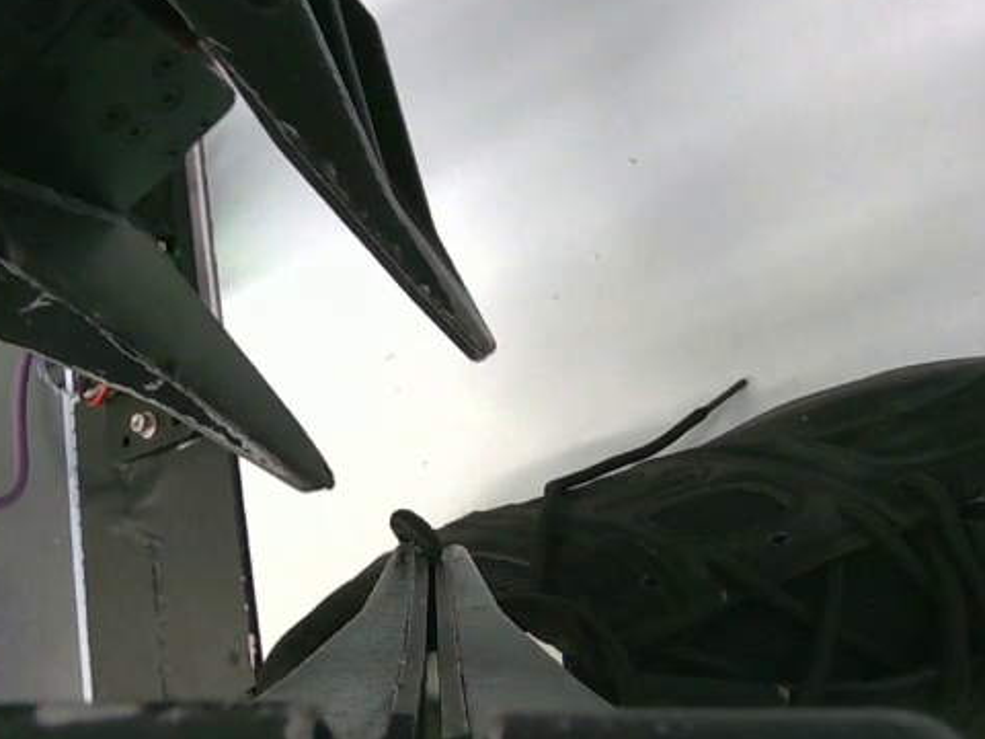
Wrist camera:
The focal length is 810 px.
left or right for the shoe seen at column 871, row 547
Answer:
right
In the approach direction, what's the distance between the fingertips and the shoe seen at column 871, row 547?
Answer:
0.015 meters
